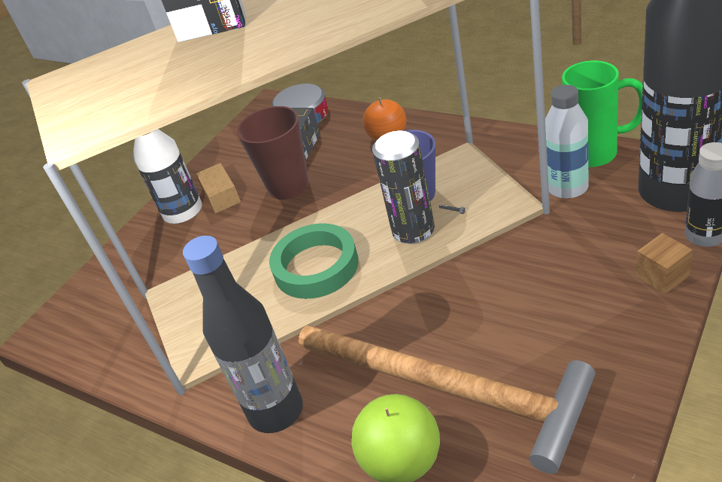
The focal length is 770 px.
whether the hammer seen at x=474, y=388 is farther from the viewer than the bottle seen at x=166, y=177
no
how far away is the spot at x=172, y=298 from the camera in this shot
about 94.8 cm
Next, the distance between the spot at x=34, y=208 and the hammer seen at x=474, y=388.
about 209.2 cm
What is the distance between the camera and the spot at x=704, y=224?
about 82.6 cm
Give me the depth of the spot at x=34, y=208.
about 247.2 cm
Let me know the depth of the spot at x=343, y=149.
about 112.2 cm
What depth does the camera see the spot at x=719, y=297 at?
about 166.7 cm
